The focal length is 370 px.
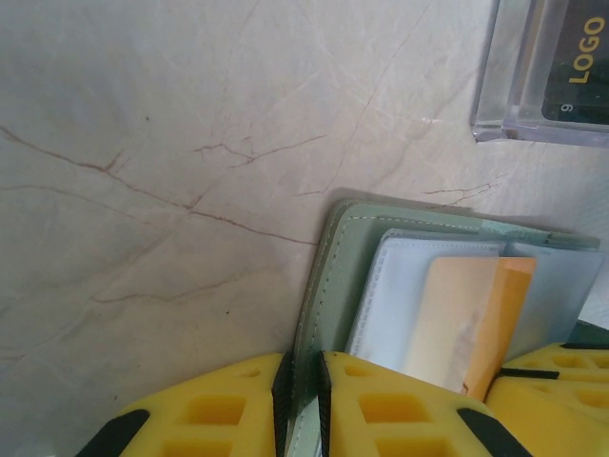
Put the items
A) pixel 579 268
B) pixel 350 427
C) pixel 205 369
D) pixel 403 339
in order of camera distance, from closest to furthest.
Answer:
pixel 350 427 → pixel 205 369 → pixel 403 339 → pixel 579 268

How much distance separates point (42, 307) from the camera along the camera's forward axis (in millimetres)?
58

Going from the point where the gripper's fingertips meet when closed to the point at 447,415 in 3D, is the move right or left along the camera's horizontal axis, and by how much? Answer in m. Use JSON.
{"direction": "right", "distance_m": 0.023}

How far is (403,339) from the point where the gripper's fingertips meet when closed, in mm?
32

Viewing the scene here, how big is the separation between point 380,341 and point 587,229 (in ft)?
0.46

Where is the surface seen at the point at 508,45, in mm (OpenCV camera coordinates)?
(55, -49, 97)

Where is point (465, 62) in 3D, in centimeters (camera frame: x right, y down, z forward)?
(4.2, -4.2, 9.2)

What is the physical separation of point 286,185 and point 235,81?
2.2 cm

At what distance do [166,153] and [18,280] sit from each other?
29 millimetres

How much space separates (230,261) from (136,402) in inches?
1.20

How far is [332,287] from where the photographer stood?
0.292 feet

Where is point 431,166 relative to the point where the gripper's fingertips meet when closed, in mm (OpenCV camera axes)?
(34, -52, 5)

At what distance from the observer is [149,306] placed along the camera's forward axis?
6.7cm

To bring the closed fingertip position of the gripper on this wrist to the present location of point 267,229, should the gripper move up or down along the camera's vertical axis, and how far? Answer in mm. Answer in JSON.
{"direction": "up", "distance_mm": 35}

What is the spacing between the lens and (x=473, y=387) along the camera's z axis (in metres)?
0.13

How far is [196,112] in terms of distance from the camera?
0.200ft

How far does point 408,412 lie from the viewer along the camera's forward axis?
0.07 m

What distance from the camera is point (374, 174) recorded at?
0.09 metres

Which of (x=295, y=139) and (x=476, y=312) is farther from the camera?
(x=476, y=312)

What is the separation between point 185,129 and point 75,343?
40 mm

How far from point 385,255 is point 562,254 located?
100 mm

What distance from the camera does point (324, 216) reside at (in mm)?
83

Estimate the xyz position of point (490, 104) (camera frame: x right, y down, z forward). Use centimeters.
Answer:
(5.2, -3.4, 10.0)

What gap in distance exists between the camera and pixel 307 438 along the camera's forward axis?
100 millimetres

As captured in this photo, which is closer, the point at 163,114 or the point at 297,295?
the point at 163,114

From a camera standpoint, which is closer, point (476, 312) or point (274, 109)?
point (274, 109)

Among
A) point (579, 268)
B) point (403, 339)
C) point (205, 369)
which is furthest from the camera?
point (579, 268)
